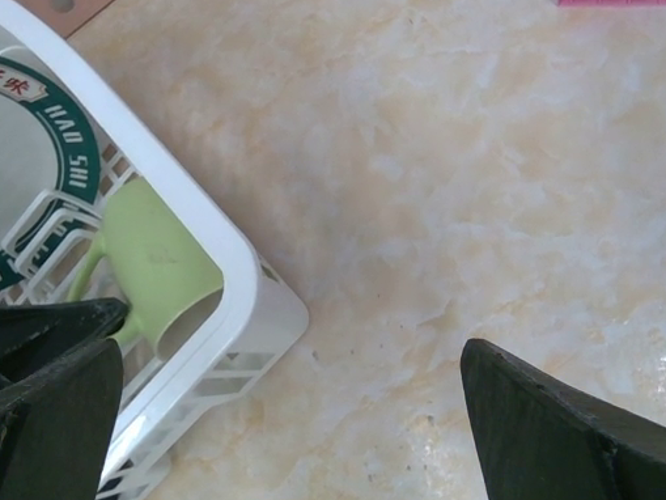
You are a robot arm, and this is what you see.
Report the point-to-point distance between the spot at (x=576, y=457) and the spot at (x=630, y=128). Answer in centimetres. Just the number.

30.0

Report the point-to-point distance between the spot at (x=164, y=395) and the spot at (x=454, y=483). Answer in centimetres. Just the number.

18.4

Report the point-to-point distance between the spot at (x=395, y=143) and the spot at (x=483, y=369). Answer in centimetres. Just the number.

27.2

